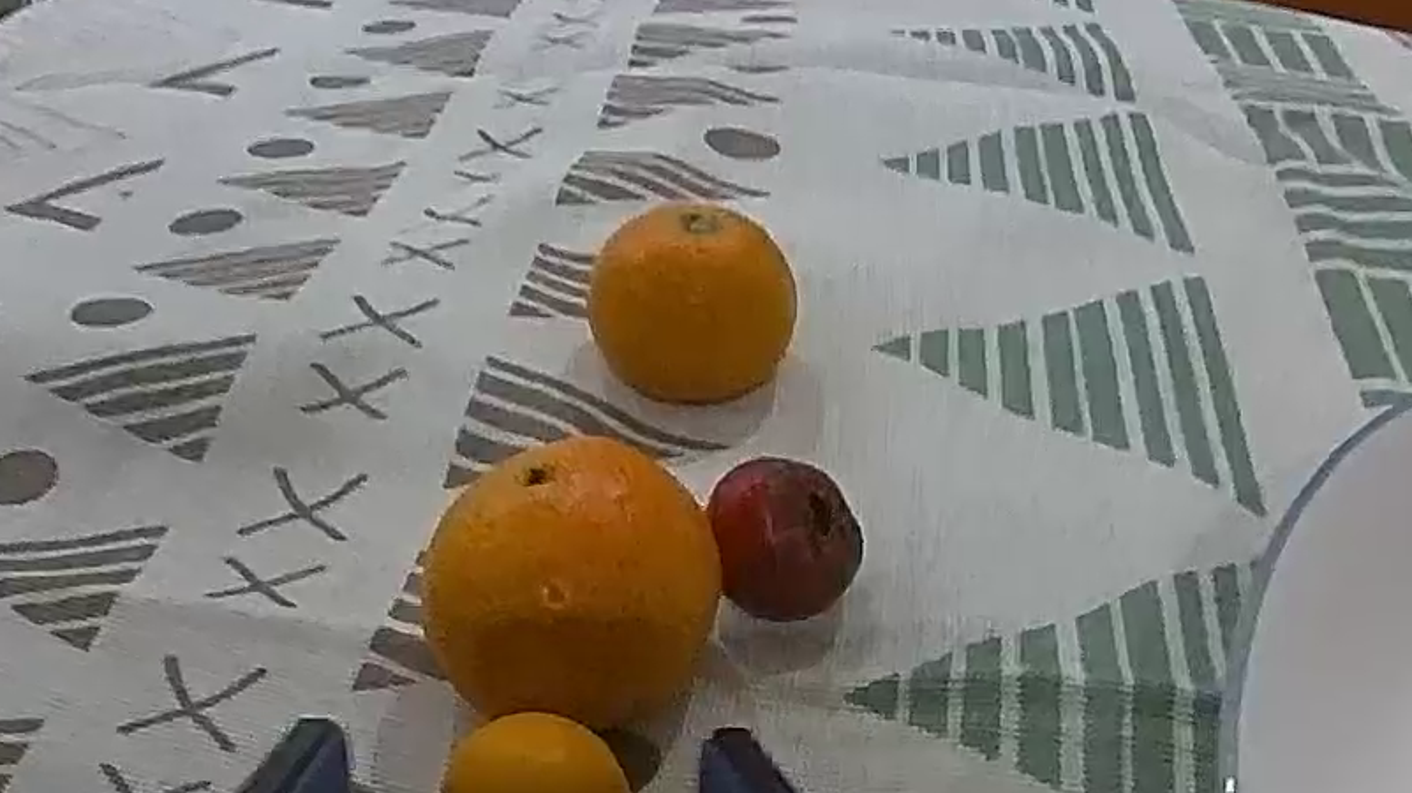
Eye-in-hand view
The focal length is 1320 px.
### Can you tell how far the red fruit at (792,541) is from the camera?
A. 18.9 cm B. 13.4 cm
A. 18.9 cm

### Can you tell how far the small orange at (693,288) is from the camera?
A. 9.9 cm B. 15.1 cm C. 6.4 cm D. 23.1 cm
D. 23.1 cm

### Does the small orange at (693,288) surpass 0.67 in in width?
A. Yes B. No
A. Yes

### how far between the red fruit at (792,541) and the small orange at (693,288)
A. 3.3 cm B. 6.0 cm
B. 6.0 cm

